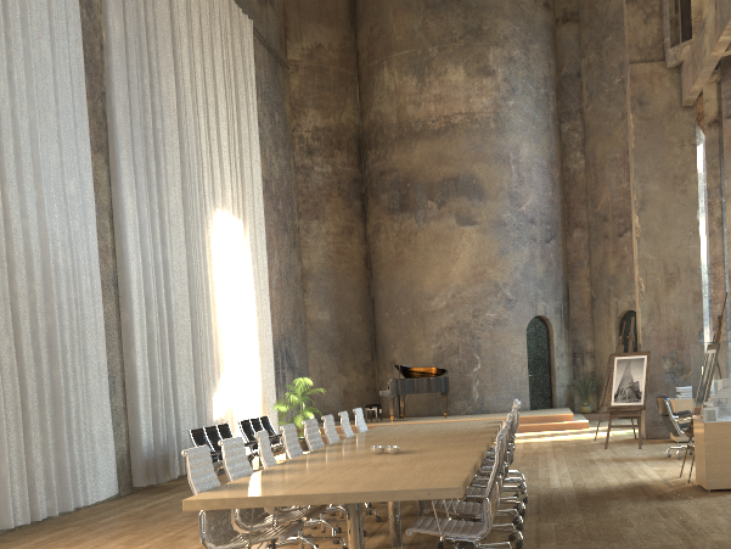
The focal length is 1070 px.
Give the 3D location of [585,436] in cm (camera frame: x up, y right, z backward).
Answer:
(-307, 423, -2015)

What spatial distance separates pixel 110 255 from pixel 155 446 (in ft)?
8.88

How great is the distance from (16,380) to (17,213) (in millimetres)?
1797

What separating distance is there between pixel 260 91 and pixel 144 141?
8.15m

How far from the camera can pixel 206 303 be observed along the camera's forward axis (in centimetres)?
1807

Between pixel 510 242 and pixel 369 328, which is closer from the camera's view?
pixel 510 242

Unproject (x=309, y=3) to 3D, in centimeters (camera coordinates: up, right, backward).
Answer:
(642, -130, -2727)

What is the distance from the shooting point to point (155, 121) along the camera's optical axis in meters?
16.5

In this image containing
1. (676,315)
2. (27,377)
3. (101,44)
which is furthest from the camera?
(676,315)

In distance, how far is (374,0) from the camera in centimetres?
2720

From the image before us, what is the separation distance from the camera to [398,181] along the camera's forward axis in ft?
86.8

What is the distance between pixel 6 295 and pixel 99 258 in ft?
9.74

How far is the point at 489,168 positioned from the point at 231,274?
28.2ft

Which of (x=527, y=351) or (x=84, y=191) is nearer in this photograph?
(x=84, y=191)

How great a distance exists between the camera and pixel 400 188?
26.4 metres

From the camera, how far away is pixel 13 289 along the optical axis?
11.6 m

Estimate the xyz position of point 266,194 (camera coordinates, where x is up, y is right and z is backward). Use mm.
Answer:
(1663, -2082, -23616)

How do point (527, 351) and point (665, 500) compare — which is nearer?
point (665, 500)

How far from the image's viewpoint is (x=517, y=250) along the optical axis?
25.7 metres

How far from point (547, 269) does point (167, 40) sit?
39.3 feet

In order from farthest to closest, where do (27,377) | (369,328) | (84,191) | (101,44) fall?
(369,328), (101,44), (84,191), (27,377)

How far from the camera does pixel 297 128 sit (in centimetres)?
2678

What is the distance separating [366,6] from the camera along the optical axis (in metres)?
27.5
